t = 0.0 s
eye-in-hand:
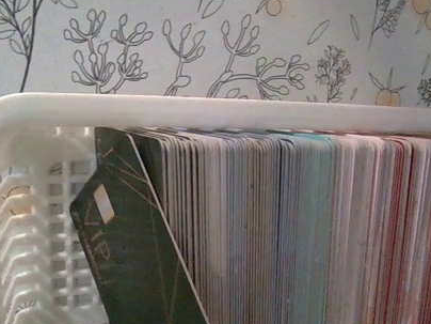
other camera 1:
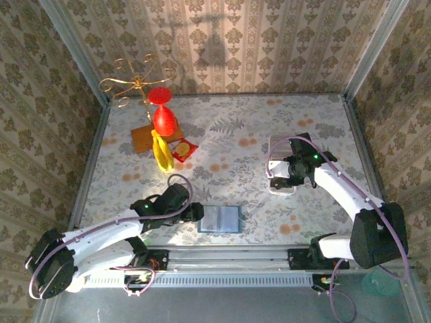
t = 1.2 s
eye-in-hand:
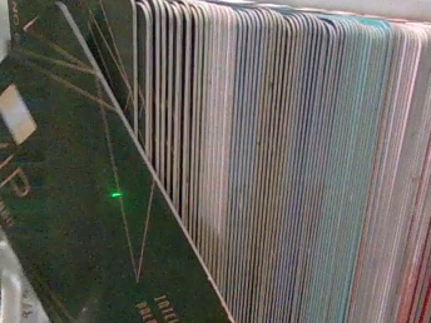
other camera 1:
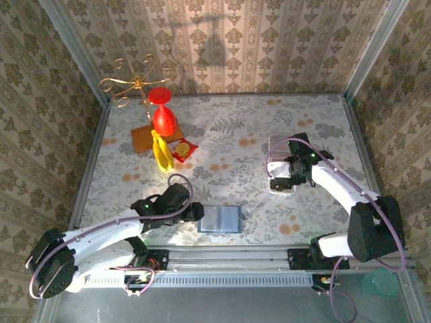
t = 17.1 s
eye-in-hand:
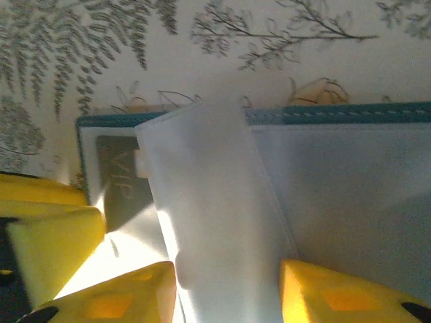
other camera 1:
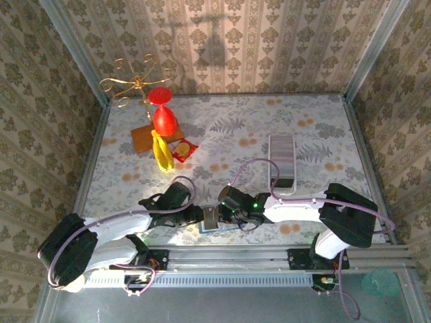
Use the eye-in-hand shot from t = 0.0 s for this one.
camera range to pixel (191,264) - 11.1cm
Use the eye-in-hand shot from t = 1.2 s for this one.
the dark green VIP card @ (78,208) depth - 8.5cm
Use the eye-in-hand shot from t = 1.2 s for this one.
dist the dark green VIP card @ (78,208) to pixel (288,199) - 4.2cm
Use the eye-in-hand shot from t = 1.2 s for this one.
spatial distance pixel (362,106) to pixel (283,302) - 4.7cm
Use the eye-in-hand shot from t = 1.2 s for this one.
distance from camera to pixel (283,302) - 11.0cm
